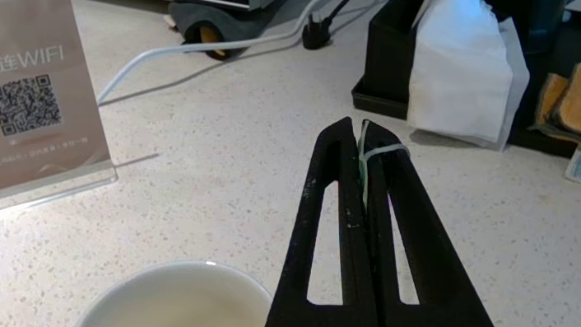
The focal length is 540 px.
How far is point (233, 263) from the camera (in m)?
0.382
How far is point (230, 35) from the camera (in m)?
0.630
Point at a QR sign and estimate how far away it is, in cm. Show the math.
Location: (23, 99)
Opposite edges: (18, 80), (30, 130)
Apparent span = √((30 − 18)² + (130 − 80)²) = 51 px
Physical span ≈ 4.0 cm
Distance = focal length × physical span / apparent span = 540 × 4.0 / 51 = 42.4 cm
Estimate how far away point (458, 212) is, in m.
0.429
